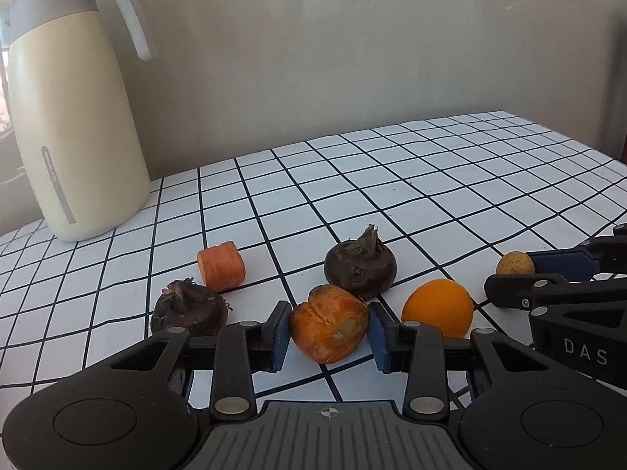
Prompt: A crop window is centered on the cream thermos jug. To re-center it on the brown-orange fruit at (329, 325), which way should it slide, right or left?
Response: right

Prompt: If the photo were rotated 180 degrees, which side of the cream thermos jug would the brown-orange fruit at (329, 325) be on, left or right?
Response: left

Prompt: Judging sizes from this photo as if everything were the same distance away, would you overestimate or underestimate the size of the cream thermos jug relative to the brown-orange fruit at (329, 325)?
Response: underestimate

